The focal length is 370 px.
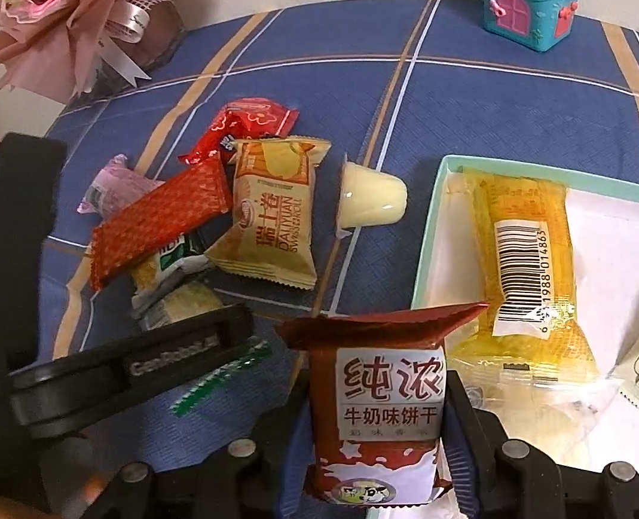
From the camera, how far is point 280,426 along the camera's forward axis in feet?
0.29

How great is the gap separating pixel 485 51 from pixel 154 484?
35.7 centimetres

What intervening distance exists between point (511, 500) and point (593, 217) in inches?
7.21

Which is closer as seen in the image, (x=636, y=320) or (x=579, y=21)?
(x=636, y=320)

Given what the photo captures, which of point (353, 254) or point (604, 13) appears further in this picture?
point (604, 13)

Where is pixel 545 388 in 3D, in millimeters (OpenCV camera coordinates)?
(94, 54, 126)

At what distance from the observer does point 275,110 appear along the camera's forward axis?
246 millimetres

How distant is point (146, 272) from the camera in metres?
0.22

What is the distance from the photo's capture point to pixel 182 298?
0.21 metres

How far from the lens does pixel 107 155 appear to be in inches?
14.34

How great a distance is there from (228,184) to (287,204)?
0.171 feet

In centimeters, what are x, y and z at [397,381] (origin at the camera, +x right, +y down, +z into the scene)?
(2.1, 3.3, 9.4)

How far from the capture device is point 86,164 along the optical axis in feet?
1.24

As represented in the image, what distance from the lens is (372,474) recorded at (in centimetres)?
9.6

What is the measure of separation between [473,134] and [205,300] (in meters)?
0.20

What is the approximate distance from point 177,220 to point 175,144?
0.439 ft

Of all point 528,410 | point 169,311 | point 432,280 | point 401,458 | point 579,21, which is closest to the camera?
point 401,458

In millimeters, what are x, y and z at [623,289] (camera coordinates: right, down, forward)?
(163, 14, 149)

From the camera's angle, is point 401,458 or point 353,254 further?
point 353,254

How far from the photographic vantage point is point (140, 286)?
0.22m

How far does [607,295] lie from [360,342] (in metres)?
0.15

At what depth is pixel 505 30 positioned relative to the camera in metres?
0.26

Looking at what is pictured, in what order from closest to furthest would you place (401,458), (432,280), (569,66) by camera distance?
(401,458) → (432,280) → (569,66)
